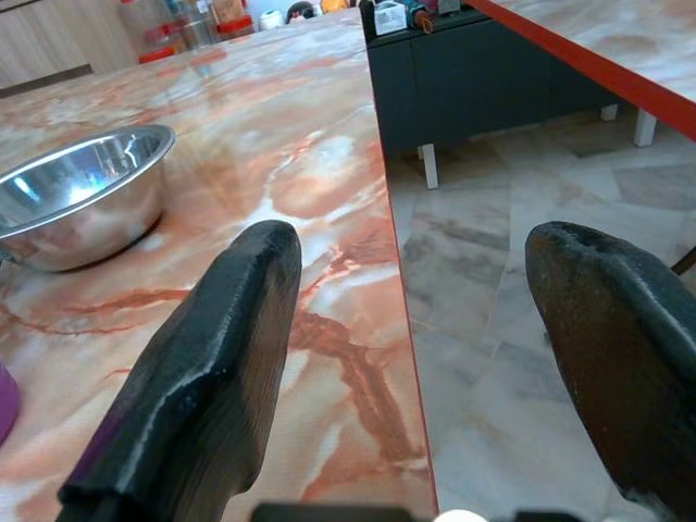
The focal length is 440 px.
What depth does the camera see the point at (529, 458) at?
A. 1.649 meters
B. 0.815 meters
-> B
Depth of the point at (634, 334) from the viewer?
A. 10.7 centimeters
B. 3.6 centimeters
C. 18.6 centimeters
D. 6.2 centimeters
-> D
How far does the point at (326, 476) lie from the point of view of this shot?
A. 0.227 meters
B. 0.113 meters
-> B
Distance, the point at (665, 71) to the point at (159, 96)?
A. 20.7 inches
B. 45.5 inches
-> A
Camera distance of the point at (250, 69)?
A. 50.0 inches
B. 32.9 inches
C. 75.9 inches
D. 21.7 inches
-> D
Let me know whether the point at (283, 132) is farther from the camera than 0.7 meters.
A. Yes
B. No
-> B
